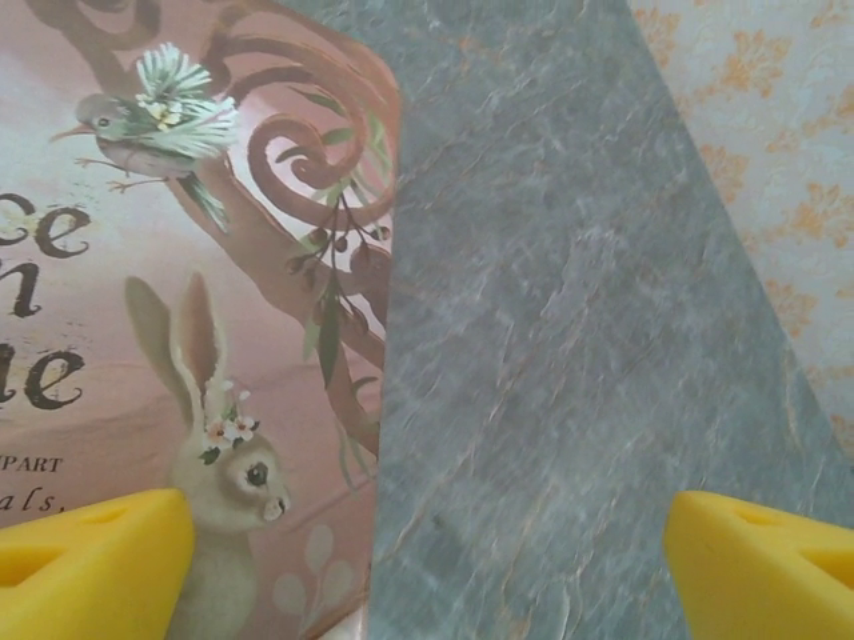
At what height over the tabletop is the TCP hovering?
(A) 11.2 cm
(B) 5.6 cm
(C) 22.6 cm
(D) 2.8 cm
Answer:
A
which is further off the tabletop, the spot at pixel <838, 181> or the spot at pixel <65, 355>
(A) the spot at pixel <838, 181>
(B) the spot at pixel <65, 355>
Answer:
B
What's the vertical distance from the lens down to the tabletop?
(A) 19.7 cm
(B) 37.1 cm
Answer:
A
